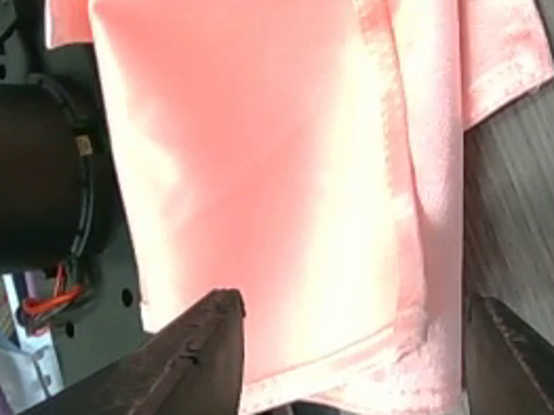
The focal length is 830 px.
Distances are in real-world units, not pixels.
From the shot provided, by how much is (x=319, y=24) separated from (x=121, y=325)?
0.133 metres

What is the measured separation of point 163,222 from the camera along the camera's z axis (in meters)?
0.194

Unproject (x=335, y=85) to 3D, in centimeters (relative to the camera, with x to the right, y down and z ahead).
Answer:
(1.4, -2.8, 18.9)

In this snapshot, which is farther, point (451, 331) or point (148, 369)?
point (451, 331)

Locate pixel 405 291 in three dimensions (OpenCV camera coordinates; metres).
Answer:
(0.028, 0.018, 0.178)

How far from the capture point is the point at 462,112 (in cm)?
17.7

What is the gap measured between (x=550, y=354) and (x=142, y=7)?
11.6cm

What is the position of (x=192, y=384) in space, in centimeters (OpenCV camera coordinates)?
(-1.1, 2.3, 10.7)

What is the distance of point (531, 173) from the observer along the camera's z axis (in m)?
0.168

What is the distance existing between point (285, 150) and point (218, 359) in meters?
0.081

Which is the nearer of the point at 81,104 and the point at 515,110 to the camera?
the point at 515,110

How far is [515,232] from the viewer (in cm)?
17.2

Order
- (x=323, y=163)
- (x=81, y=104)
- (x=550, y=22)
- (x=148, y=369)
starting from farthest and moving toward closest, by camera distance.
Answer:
(x=81, y=104), (x=323, y=163), (x=550, y=22), (x=148, y=369)

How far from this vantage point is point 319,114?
191 millimetres

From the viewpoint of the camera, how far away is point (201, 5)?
7.19 inches

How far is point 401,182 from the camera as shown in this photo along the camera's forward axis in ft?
0.583

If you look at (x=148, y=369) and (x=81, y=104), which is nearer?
(x=148, y=369)

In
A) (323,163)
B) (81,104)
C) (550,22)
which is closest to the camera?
(550,22)

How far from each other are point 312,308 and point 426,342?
30 mm

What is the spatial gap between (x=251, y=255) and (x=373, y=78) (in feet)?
0.168

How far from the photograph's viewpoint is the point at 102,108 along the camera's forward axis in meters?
0.270

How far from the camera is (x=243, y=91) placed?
0.192 metres
